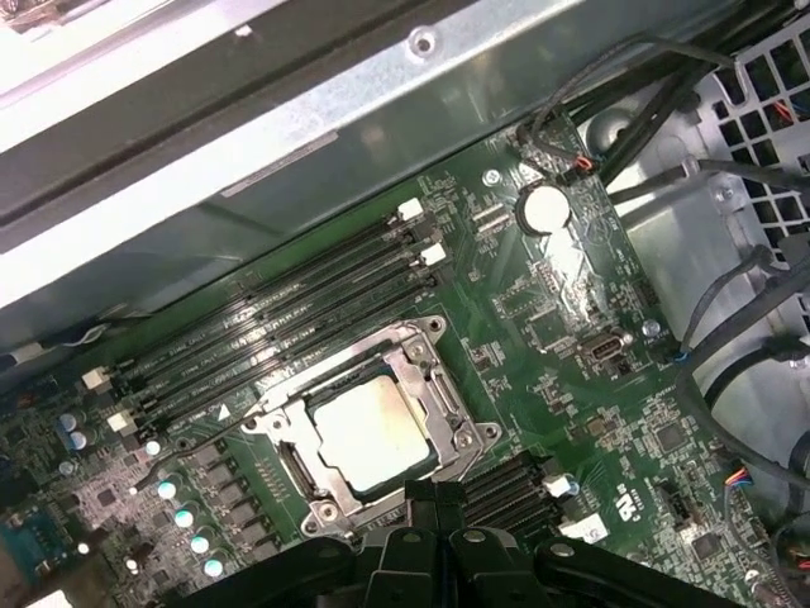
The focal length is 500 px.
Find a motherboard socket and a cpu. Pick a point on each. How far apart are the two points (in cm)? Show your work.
Motherboard socket: at (437, 380), depth: about 22.5 cm
Cpu: at (367, 430), depth: about 22.3 cm
Offset in the image plane: about 3.8 cm
Depth offset = 22.5 - 22.3 = 0.2 cm
Straight-line distance = sqrt(offset in the image plane^2 + depth offset^2) = sqrt(3.8^2 + 0.2^2) = 3.8 cm
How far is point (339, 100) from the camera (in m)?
0.074
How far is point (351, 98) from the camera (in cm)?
7.4
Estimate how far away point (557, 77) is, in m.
0.181
